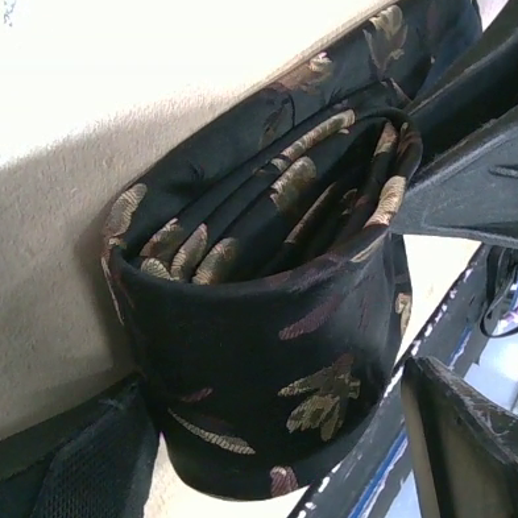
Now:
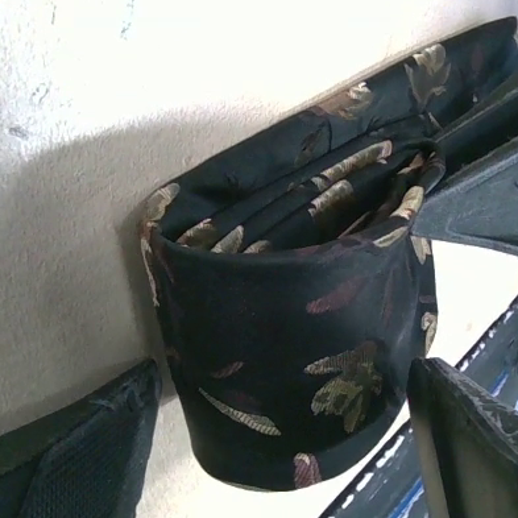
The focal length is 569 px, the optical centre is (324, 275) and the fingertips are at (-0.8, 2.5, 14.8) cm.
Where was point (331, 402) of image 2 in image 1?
[307, 418]
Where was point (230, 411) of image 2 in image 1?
[201, 433]
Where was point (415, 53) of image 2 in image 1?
[372, 16]
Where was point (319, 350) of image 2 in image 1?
[294, 371]
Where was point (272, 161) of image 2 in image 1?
[236, 146]
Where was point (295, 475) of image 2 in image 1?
[272, 486]
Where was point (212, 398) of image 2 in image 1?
[183, 420]
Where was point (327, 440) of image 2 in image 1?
[304, 452]
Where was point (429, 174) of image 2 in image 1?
[409, 157]
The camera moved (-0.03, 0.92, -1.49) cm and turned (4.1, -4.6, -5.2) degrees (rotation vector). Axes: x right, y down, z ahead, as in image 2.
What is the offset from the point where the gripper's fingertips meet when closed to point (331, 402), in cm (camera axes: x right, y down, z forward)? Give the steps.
Same point in image 1: (307, 418)
Lens distortion: small
With the camera's turn undone = (307, 418) rotated by (-4.1, 4.6, 5.2) degrees = (338, 462)
Shift in y = 462 - 402 = 60 px
Pixels from centre = 462 - 275 = 187 px
Depth = (focal length × move down - pixels from centre × move ahead) / shift = (569 × 0.92 - 187 × (-1.49)) / 60 = (523.48 - (-278.63)) / 60 = 802.11 / 60 = 13.4 cm
Right of the camera = (x - centre x) × depth / focal length = (331 - 324) × 13.4 / 569 = 0.2 cm
Down from the camera = (y - centre y) × depth / focal length = (402 - 275) × 13.4 / 569 = 3.0 cm
Offset = (right, down, depth) - fingertips = (0.2, 3.0, 13.4) - (-0.8, 2.5, 14.8) = (1.0, 0.5, -1.4) cm
Between the fingers? yes
